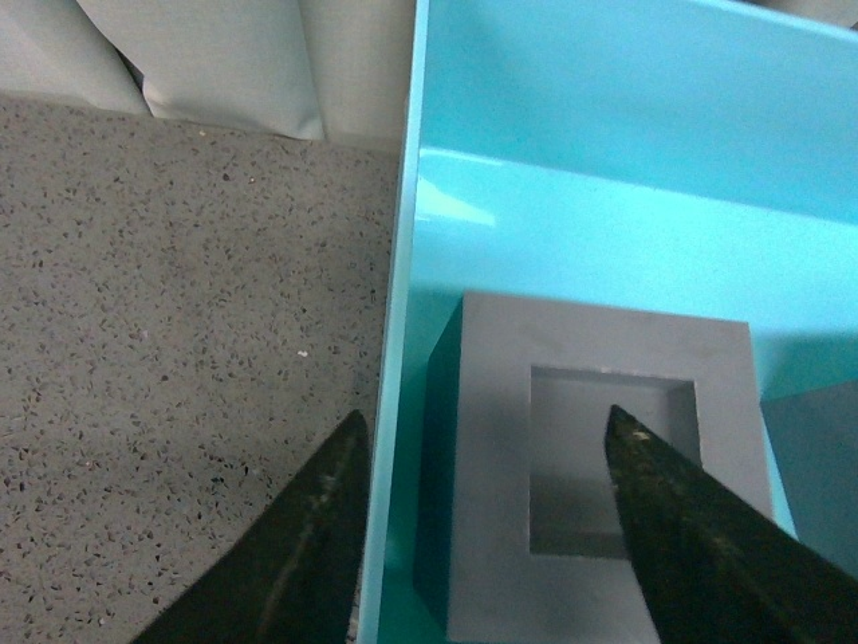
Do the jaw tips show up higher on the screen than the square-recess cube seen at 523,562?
yes
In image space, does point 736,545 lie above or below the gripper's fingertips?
below
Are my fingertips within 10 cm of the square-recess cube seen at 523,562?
yes
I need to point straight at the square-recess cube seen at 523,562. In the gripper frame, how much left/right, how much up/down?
right: 1.4 cm, then down: 5.0 cm
